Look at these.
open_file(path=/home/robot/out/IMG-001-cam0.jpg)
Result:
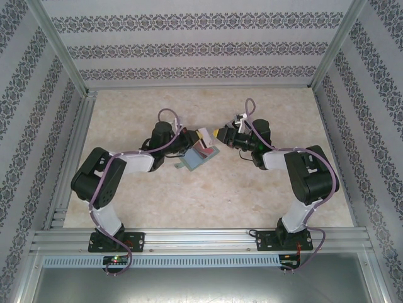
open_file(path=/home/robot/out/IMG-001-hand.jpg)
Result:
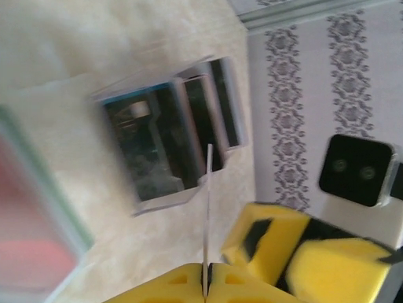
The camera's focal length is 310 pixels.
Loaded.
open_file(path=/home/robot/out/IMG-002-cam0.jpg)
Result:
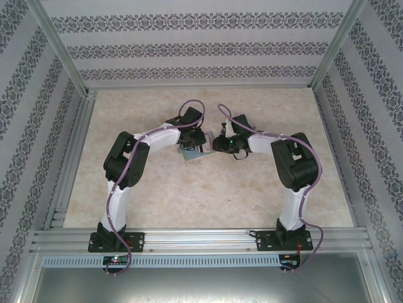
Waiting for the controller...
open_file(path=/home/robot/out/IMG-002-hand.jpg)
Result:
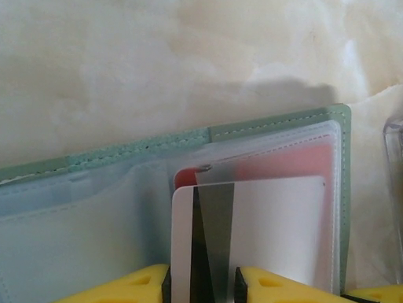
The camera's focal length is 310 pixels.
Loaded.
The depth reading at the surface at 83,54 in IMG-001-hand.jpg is 22.9 centimeters.
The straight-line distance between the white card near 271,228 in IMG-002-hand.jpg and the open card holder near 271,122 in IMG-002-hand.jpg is 4.0 centimeters.
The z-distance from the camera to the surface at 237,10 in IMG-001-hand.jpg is 67.6 centimeters.
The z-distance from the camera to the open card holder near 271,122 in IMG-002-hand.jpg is 11.5 centimeters.
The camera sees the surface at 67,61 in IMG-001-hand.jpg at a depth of 21.4 centimeters.
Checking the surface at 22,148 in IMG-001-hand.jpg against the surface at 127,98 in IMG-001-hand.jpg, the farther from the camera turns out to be the surface at 127,98 in IMG-001-hand.jpg.
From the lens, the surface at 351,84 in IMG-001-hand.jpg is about 63.9 centimeters away.
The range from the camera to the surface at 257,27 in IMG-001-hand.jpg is 72.3 centimeters.
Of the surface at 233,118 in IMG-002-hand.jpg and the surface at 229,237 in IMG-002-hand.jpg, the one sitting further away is the surface at 233,118 in IMG-002-hand.jpg.
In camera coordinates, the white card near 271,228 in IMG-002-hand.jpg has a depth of 9.5 centimeters.
